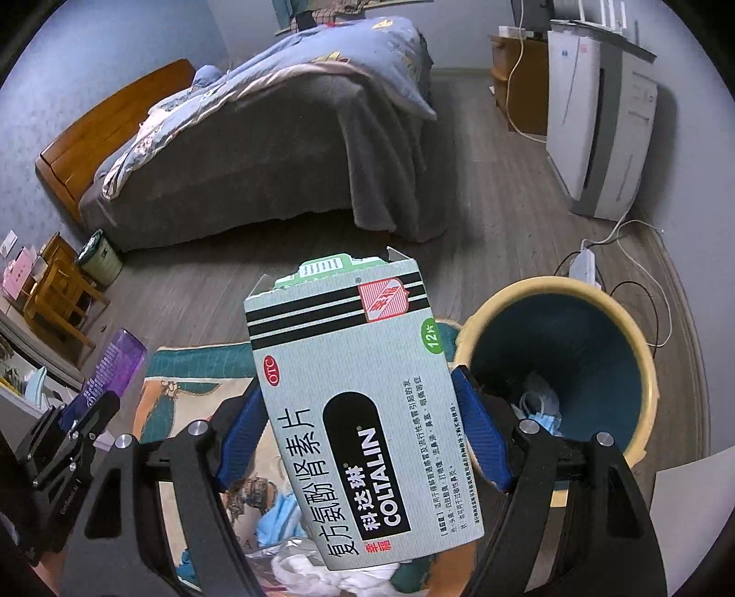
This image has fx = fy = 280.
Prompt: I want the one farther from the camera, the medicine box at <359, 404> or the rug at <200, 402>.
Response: the rug

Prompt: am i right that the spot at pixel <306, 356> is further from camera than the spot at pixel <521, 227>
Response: nope

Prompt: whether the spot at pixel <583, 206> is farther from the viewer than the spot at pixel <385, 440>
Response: yep

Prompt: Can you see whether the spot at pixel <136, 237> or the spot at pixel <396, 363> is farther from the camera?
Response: the spot at pixel <136, 237>

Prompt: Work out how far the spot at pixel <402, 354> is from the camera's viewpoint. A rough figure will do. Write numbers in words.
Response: ten centimetres

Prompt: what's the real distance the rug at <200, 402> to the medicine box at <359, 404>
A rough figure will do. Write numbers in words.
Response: thirty-five centimetres

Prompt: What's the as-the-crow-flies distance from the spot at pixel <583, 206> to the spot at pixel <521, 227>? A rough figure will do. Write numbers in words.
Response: twenty-five centimetres

